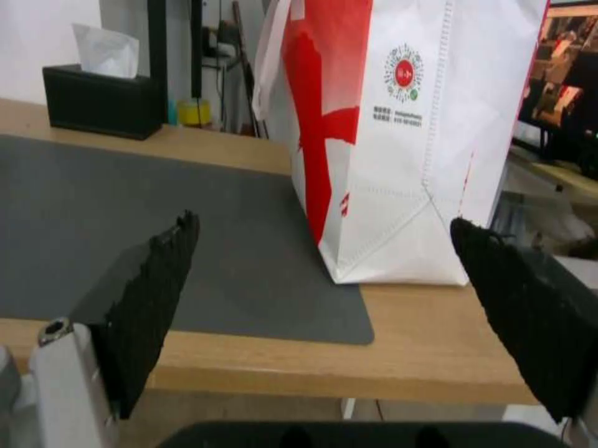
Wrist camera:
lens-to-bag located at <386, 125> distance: 32.6 cm.
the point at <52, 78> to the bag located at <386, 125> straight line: 69.7 cm.
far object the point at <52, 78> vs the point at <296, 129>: The point at <52, 78>.
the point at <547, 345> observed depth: 8.0 cm.
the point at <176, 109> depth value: 103.8 cm.
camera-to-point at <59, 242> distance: 36.6 cm.
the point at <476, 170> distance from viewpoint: 35.6 cm.
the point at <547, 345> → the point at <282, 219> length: 42.3 cm.
